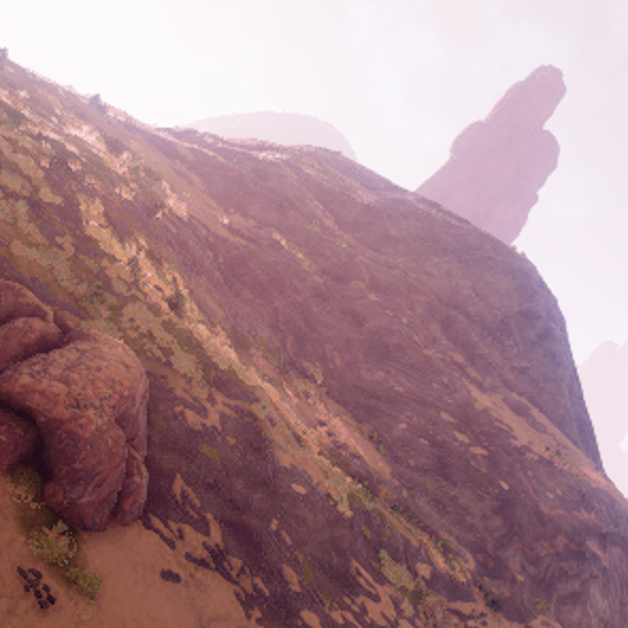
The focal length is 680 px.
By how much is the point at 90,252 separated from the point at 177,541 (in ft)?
31.9

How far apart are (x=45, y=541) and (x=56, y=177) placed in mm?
13727

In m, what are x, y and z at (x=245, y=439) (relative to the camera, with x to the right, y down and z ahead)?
(-1.89, 3.41, 18.11)

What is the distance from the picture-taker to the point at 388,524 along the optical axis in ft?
70.6

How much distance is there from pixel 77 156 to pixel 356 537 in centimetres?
1596

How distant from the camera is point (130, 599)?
38.1 ft

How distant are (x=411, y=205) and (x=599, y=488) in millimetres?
27092

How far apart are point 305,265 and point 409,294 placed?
753 cm

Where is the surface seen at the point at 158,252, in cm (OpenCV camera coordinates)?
(-572, -221, 2430)

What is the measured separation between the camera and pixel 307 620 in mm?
15620

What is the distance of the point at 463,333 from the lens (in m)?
41.0

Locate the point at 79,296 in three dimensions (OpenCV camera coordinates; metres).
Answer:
(-6.19, -0.43, 17.20)

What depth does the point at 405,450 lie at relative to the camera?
91.3 ft

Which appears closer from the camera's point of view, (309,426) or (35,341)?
(35,341)

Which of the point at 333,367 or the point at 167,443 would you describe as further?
the point at 333,367

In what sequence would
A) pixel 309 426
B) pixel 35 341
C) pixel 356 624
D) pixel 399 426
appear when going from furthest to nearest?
1. pixel 399 426
2. pixel 309 426
3. pixel 356 624
4. pixel 35 341

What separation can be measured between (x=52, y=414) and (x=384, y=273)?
96.9ft

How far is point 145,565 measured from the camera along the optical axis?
12665mm

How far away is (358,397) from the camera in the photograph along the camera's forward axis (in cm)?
2962

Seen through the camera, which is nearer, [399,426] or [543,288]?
[399,426]

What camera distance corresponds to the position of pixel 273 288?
104 ft

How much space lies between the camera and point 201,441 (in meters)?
16.7

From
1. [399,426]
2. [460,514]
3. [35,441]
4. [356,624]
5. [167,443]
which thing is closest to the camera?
[35,441]
